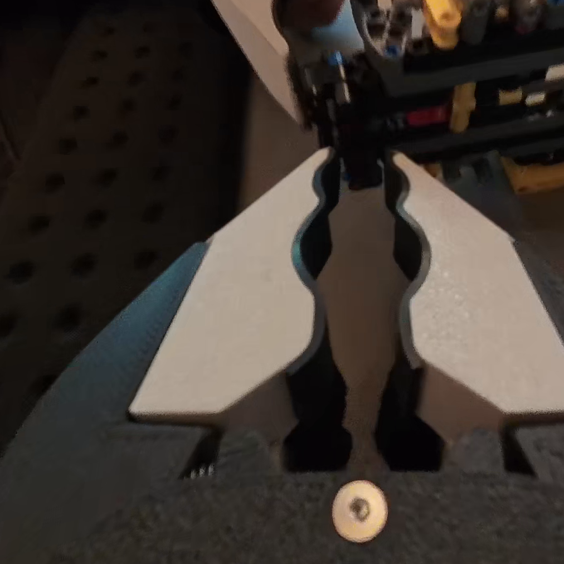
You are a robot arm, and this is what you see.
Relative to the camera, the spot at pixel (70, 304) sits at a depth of 0.185 metres.
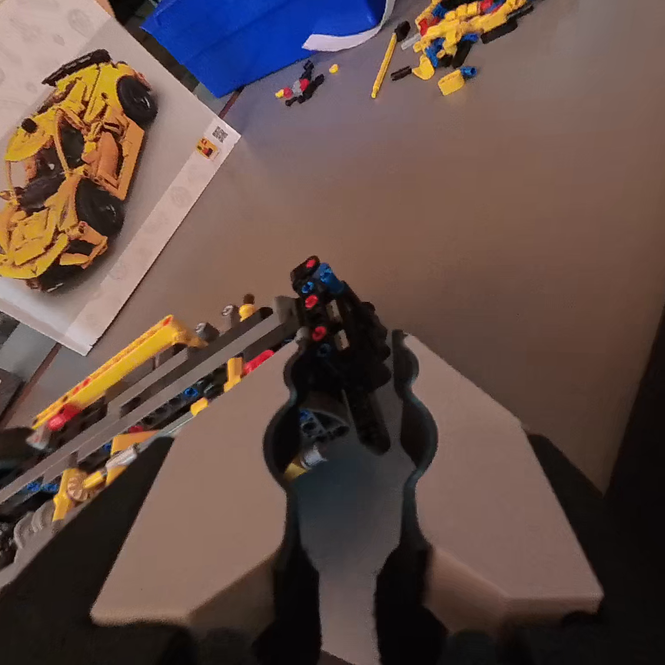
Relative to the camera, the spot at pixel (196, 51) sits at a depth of 0.592 metres.
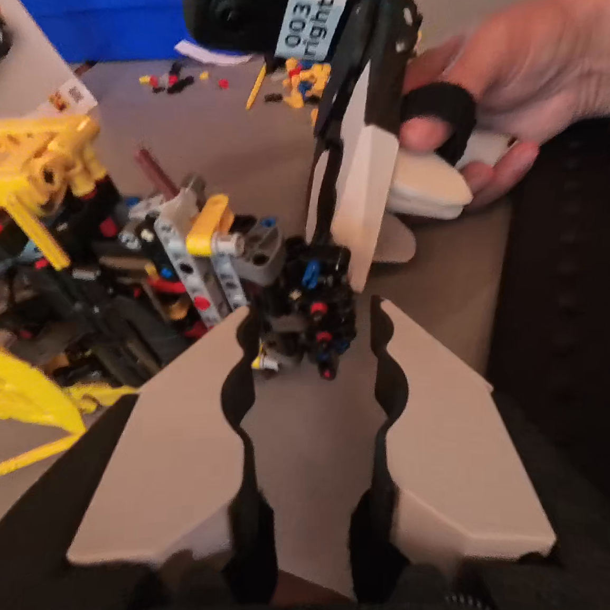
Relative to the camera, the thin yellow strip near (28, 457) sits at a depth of 0.194 metres.
